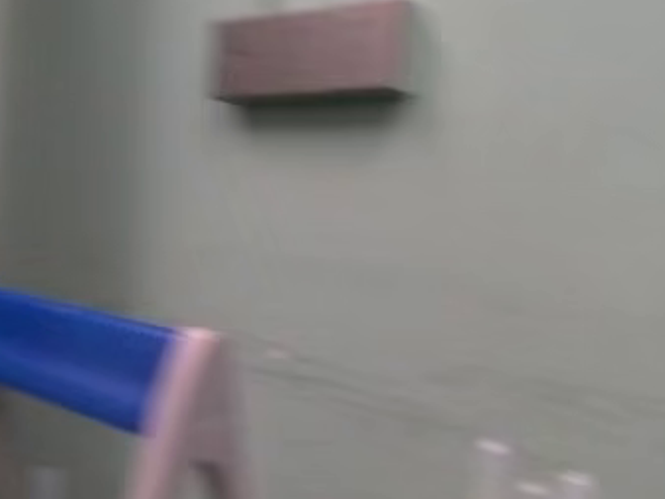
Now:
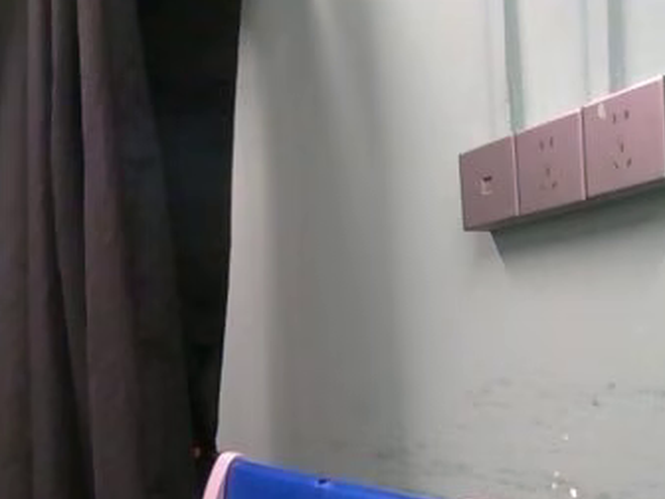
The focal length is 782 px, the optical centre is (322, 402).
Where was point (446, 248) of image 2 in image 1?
[196, 112]
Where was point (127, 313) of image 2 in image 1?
out of view
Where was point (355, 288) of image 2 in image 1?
[96, 135]
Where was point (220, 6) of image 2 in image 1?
out of view
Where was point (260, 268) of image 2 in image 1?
out of view
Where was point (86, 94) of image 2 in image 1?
out of view
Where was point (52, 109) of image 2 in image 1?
out of view
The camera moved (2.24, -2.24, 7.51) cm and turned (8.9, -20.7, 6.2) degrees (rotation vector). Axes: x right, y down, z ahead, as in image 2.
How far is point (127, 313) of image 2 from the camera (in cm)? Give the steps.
Same point in image 1: out of view, so can't triangulate
Depth by eye ≈ 96.8 cm
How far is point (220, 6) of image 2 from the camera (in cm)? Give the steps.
Same point in image 1: out of view, so can't triangulate
Depth by eye ≈ 129.0 cm
